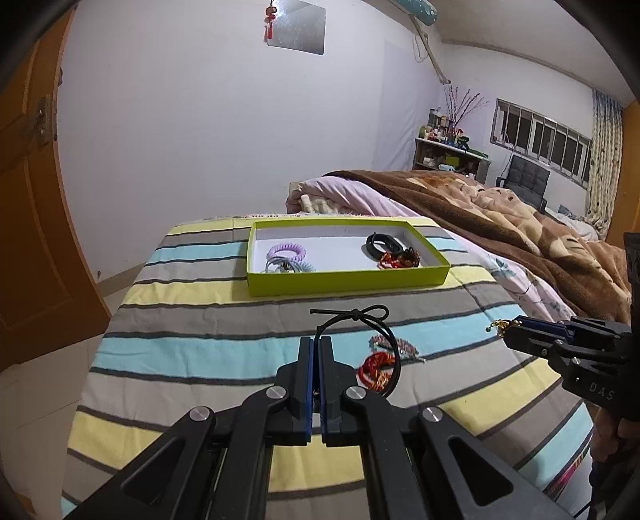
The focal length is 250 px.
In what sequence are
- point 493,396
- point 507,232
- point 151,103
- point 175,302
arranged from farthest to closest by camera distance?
point 151,103 > point 507,232 > point 175,302 > point 493,396

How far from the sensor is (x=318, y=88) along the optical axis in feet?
3.92

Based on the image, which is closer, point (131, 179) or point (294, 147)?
point (131, 179)

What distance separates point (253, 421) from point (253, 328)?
19.5 centimetres

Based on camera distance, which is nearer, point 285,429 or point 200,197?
point 285,429

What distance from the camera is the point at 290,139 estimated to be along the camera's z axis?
1296 millimetres

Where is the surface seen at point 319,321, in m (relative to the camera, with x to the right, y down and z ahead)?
(0.002, 0.046, 0.268)

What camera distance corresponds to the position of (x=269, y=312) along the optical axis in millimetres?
274

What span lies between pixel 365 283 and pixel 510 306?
24.8 cm

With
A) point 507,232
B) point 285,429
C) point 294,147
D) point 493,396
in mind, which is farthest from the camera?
point 294,147

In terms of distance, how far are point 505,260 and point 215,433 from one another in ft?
2.29

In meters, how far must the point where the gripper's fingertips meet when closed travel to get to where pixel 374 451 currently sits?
0.08

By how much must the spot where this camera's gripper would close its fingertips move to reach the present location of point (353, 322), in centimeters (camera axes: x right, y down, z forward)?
(4.1, 1.4, 14.0)

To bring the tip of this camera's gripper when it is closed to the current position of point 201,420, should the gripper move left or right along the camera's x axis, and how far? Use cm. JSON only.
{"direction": "left", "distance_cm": 3.6}

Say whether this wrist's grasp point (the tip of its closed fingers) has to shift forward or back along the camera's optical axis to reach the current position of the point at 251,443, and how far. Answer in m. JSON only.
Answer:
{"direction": "back", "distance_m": 0.076}

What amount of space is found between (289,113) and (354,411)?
4.985ft

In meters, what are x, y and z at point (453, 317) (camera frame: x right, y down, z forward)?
(0.177, 0.049, 0.283)

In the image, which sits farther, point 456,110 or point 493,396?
point 456,110

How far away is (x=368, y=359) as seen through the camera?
0.723 ft

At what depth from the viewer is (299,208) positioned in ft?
2.68

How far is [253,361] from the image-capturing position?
219 mm

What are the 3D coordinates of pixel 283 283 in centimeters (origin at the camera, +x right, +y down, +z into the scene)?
(-4.0, 0.5, 28.6)

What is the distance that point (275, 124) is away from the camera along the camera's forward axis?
1.18m

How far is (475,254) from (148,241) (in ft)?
4.55

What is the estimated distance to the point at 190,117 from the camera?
872 millimetres

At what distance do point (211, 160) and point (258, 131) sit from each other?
309 mm

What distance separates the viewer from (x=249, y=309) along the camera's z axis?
27.4 centimetres
